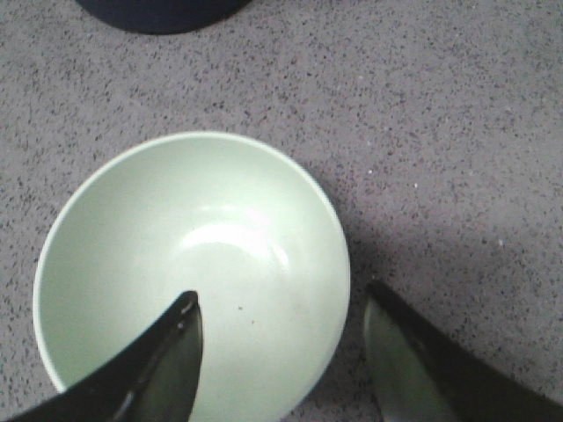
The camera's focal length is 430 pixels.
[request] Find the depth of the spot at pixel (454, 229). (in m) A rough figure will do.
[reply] 0.25
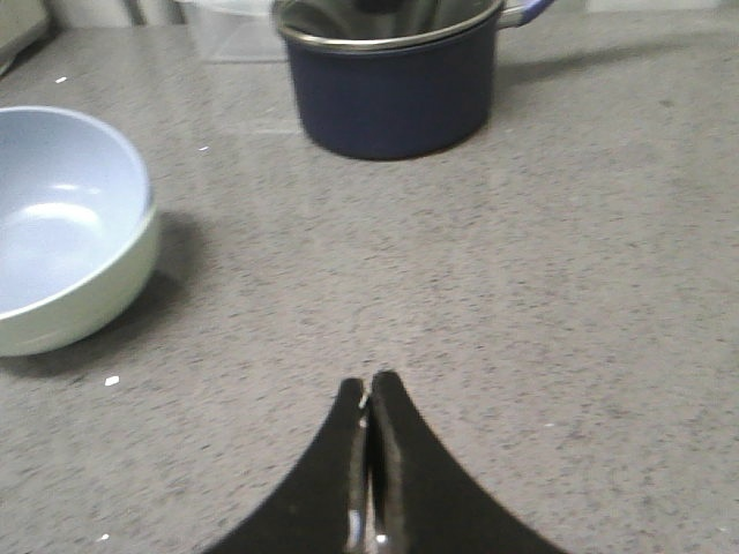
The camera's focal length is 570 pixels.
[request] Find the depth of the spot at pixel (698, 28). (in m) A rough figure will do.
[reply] 0.54
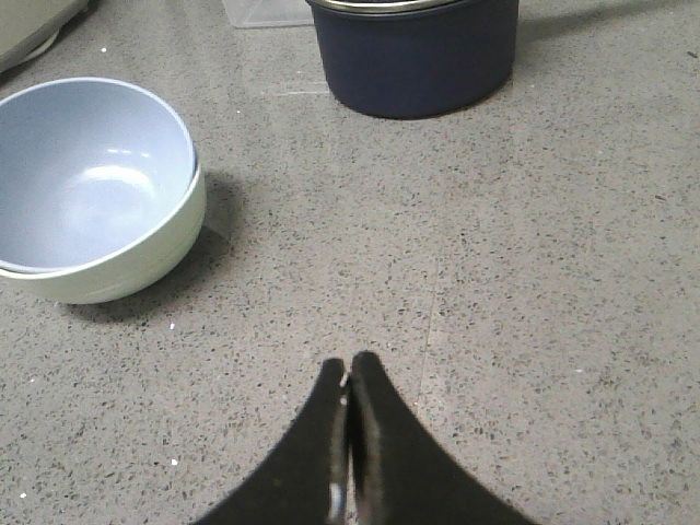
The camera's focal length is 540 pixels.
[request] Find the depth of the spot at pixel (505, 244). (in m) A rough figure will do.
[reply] 0.32
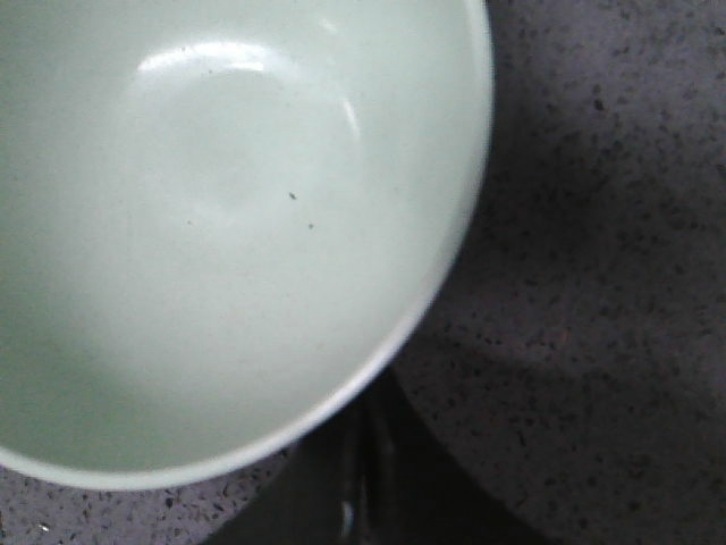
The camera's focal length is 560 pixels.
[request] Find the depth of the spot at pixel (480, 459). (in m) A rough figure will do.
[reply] 0.14
